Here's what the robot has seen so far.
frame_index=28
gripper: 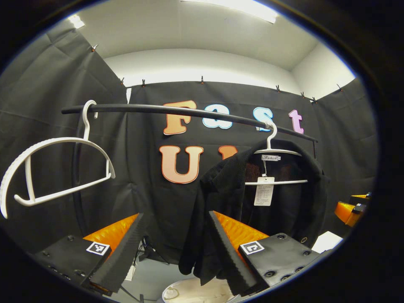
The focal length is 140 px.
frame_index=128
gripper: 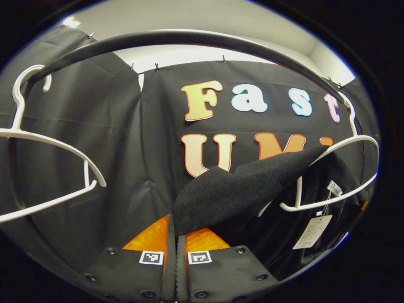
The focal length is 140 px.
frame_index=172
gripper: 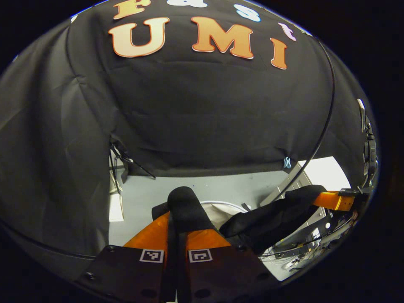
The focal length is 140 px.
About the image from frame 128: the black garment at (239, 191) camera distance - 12.6 cm
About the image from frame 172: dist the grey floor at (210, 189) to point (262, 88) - 99.6 cm
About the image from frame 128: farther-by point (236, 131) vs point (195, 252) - 79.9 cm
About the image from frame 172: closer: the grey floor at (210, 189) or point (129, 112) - point (129, 112)
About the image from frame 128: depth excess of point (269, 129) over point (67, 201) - 54.3 cm
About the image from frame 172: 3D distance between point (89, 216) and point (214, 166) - 108.2 cm
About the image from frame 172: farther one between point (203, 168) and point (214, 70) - point (203, 168)
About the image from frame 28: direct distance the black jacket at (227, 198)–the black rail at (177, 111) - 28.3 cm
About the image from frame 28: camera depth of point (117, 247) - 5.8 cm
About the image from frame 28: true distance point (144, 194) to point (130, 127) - 69.6 cm
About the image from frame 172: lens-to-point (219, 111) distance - 84.3 cm
